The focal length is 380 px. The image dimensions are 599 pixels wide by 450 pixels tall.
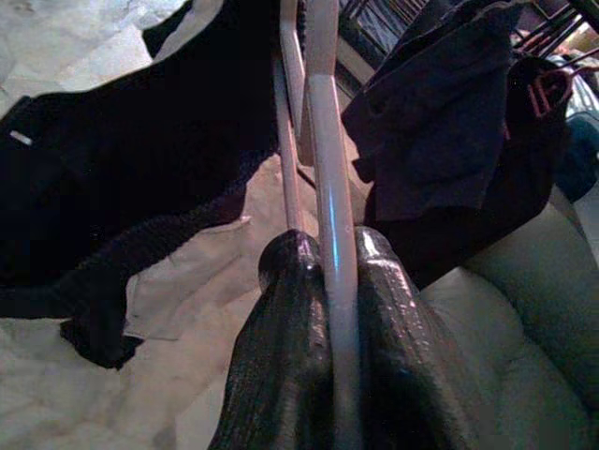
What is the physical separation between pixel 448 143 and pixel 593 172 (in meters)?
0.611

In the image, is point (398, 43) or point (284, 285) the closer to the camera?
point (284, 285)

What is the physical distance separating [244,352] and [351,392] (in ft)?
0.062

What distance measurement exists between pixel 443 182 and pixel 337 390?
0.488m

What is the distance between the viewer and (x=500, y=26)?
0.483m

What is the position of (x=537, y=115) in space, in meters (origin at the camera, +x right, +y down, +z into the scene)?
(0.327, -0.146, 0.511)

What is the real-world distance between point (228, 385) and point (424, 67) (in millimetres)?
553

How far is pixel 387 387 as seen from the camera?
0.056 meters

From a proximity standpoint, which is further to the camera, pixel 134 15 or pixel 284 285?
pixel 134 15

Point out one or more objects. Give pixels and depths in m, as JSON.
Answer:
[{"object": "pale bar", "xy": [328, 201], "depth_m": 0.079}]

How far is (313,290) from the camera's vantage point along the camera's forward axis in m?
0.067

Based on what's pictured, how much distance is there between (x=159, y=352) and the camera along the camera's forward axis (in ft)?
2.521

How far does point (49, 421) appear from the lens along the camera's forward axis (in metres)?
0.624

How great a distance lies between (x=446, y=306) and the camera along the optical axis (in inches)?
25.58

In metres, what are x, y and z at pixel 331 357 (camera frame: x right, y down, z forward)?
(0.006, 0.023, 0.064)

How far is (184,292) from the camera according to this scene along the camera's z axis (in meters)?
0.815

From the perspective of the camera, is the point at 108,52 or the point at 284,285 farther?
the point at 108,52

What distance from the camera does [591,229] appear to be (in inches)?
31.95
